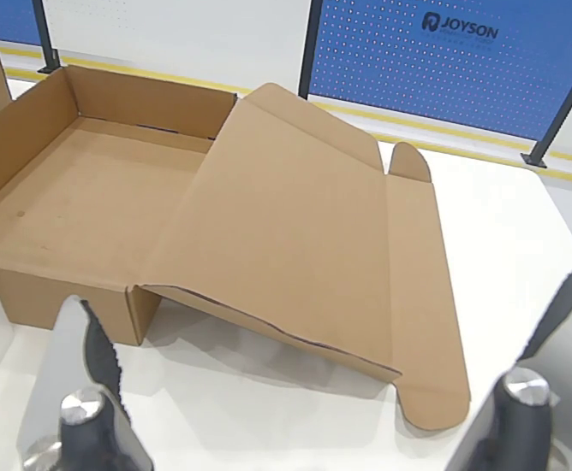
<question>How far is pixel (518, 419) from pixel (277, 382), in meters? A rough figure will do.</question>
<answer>0.25 m</answer>
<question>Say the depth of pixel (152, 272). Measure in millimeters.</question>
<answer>281 mm</answer>
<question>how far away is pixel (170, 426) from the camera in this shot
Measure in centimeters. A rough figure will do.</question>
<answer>27 cm</answer>
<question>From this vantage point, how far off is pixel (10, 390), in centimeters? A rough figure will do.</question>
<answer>27 cm</answer>
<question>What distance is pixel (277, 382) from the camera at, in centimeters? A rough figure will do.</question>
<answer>30 cm</answer>
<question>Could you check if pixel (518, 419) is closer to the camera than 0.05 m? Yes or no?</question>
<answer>No</answer>
